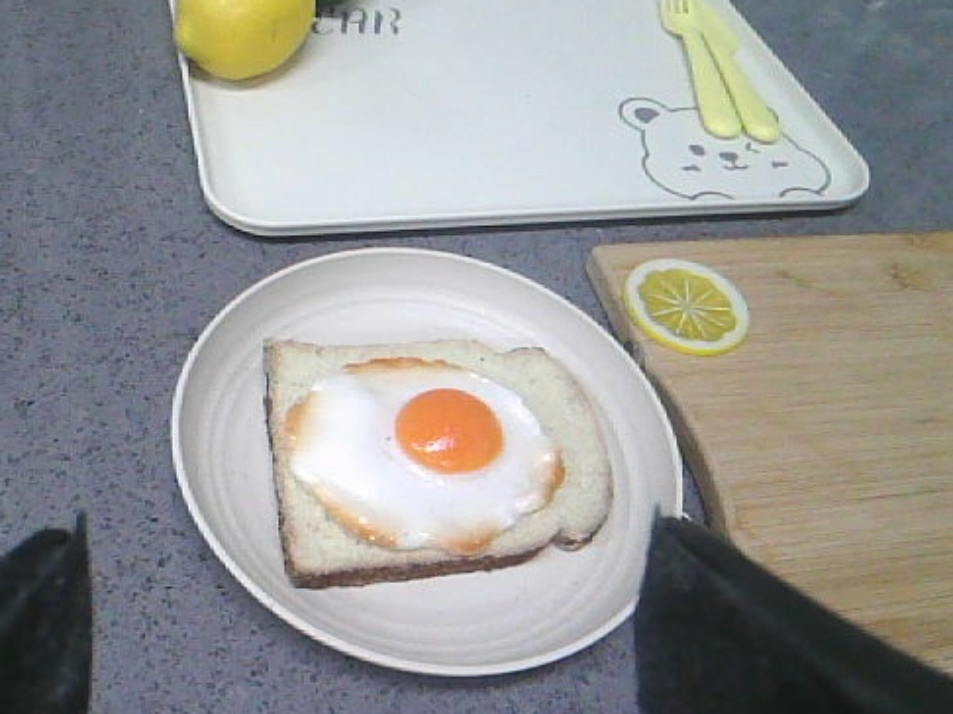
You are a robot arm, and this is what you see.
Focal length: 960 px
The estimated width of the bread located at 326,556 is 13.5 centimeters.
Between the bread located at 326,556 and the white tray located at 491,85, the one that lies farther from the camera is the white tray.
